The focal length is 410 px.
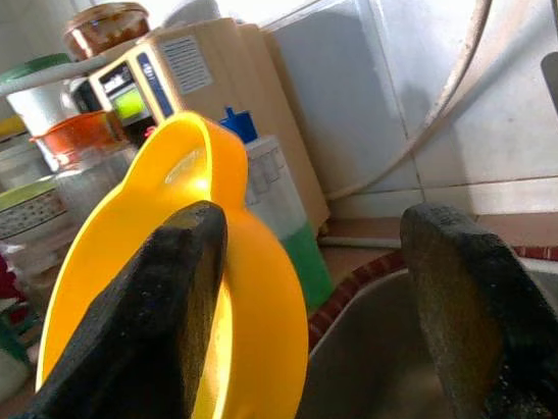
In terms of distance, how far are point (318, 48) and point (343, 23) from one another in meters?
0.042

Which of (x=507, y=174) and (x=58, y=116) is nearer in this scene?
(x=507, y=174)

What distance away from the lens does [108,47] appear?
1.618 ft

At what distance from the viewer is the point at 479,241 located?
74 millimetres

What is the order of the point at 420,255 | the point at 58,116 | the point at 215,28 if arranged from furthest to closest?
the point at 58,116 > the point at 215,28 > the point at 420,255

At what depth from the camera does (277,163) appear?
35.9 cm

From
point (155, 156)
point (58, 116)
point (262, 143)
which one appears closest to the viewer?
point (155, 156)

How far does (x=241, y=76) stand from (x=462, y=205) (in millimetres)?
274

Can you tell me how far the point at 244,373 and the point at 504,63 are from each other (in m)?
0.373

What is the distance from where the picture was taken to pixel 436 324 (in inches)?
3.26

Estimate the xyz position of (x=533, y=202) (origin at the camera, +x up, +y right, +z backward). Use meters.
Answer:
(0.007, 0.249, -0.398)

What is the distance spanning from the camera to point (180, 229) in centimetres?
8.2

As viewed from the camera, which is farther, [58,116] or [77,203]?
[58,116]

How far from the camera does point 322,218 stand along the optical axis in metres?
0.526

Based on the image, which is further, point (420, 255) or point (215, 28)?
point (215, 28)

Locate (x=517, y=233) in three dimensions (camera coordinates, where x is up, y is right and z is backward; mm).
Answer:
(-23, 226, -385)

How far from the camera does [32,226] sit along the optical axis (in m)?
0.454

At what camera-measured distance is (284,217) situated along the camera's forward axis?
1.208 feet

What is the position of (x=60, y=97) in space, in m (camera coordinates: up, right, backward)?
(0.155, -0.302, -0.565)

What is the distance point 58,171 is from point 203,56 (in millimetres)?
196

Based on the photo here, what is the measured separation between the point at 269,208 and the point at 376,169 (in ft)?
0.600

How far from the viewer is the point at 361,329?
1.339 feet

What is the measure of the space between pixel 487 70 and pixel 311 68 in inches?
7.63
